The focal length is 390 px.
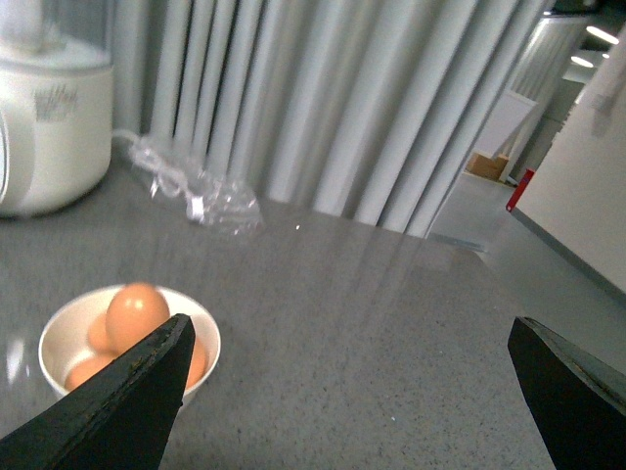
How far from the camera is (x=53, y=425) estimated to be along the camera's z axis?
0.063 meters

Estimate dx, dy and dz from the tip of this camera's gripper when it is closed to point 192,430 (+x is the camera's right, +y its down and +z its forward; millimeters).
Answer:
(-97, 117, 183)

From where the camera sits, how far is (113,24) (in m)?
0.543

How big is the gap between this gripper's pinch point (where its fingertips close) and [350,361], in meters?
0.316

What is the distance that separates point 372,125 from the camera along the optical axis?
65.3 cm

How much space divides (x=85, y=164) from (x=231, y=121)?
0.795 ft

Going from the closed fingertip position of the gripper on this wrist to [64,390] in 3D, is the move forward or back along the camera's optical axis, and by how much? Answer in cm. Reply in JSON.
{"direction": "forward", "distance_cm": 13.6}

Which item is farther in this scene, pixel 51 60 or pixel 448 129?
pixel 448 129

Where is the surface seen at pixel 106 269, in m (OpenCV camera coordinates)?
(-0.218, 0.031, 0.407)

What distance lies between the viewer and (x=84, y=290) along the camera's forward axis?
14.61 inches

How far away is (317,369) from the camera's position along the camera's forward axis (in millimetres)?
374

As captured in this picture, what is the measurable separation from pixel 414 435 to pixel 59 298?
343 mm

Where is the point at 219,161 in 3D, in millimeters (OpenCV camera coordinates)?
(-161, -135, 666)

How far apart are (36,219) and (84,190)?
6.3cm

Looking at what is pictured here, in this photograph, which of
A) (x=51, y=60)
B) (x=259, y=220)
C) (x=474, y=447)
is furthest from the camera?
(x=259, y=220)

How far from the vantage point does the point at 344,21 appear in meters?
0.576

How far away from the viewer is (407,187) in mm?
715

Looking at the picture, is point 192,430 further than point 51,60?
No

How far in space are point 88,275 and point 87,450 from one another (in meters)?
0.381

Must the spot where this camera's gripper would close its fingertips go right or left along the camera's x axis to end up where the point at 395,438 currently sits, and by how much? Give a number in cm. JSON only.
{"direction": "right", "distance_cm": 6.3}

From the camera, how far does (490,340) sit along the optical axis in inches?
20.31

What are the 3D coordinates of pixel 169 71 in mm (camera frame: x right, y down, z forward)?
(-217, -253, 582)

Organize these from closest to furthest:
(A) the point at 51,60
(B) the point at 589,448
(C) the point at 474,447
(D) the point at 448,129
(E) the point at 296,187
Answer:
(B) the point at 589,448 < (C) the point at 474,447 < (A) the point at 51,60 < (D) the point at 448,129 < (E) the point at 296,187

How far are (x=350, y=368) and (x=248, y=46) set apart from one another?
0.467 m

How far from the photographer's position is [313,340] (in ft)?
1.347

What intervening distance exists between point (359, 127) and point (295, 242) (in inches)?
8.91
